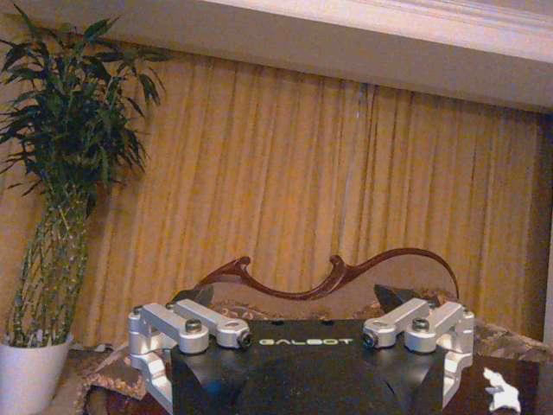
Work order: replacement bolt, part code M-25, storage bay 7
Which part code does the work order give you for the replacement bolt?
M-25

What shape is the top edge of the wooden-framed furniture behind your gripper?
Wavy, with curled scrolls

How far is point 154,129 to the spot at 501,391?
2.56 m

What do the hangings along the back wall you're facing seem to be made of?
They seem to be made of fabric.

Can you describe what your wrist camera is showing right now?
My gripper is in the foreground, in front of a piece of furniture with a carved, dark reddish-brown frame. Long yellowish-tan curtains cover the wall behind it, and a tall leafy plant in a white pot stands on the left. A small white object is at the lower right.

